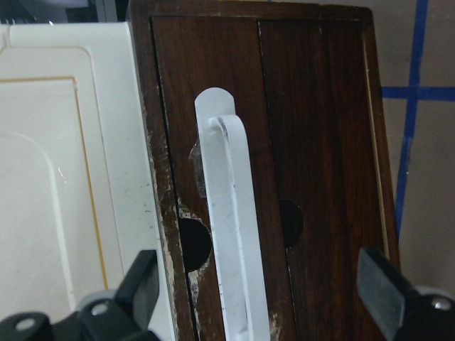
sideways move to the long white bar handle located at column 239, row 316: 0.9 centimeters left
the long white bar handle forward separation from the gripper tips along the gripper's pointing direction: 6.5 centimeters
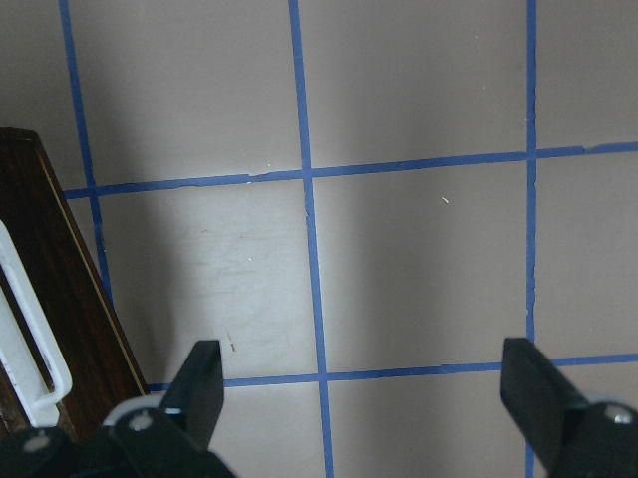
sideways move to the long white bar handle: 24.7 centimeters left
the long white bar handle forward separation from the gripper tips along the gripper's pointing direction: 18.3 centimeters
